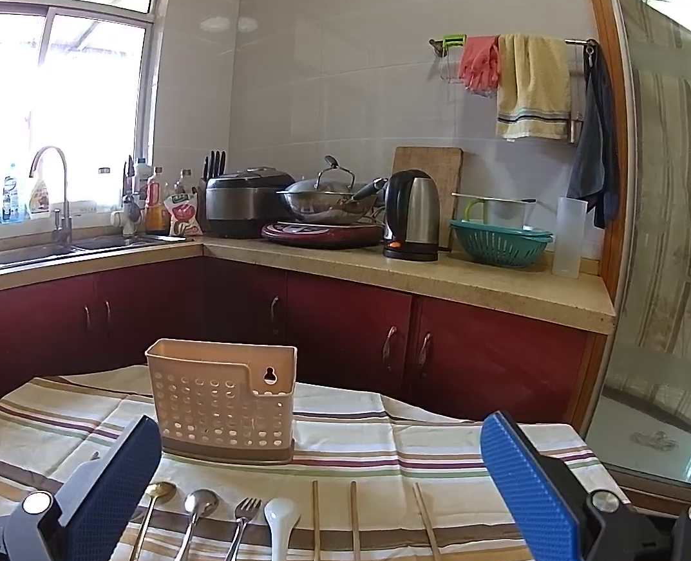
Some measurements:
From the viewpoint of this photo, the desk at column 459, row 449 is five hundred twenty-four millimetres away.
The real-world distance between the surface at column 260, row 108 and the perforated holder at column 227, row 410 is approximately one thousand six hundred seventy-six millimetres.
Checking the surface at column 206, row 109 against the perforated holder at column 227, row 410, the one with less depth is the perforated holder at column 227, row 410.
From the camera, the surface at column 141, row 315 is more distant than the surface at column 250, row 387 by five hundred ninety-five millimetres.
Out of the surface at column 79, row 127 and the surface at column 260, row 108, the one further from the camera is the surface at column 260, row 108.
